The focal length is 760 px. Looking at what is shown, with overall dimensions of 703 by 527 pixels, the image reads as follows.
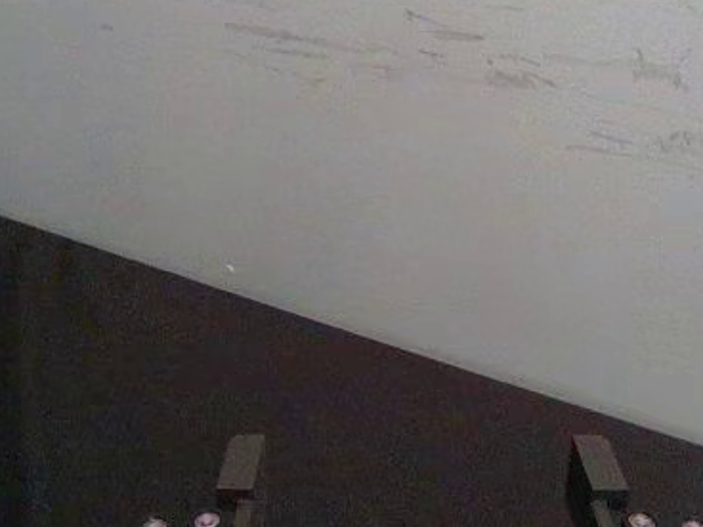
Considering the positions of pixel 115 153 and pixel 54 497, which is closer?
pixel 54 497

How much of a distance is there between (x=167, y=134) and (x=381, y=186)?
132 millimetres

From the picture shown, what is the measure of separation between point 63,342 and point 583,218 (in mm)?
275

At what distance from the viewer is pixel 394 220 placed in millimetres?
407

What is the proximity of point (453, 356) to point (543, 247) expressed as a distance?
0.088m

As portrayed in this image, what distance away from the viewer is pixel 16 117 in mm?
474

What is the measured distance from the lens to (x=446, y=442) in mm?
372

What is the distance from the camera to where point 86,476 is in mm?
342

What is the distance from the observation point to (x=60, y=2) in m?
0.423

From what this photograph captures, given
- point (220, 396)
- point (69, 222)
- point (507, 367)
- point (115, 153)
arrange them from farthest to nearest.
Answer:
point (69, 222)
point (115, 153)
point (507, 367)
point (220, 396)

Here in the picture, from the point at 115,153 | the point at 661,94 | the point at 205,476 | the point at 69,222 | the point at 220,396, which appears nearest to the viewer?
the point at 661,94

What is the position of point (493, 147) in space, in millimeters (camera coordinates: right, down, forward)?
(70, -57, 367)

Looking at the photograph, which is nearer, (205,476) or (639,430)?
(205,476)

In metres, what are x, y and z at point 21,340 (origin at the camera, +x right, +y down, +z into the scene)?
(-0.171, 0.040, 0.400)

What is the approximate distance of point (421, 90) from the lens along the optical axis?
0.367 metres

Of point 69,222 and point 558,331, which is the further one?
point 69,222

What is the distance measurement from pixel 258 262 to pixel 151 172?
3.29 inches

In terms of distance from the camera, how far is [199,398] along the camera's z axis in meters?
0.382

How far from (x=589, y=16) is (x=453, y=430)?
20.7 cm

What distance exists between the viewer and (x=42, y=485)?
33.6cm

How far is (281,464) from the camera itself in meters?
0.354

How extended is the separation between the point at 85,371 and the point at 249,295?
0.363 feet

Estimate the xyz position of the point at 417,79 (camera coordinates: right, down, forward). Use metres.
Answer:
(0.032, -0.091, 0.365)
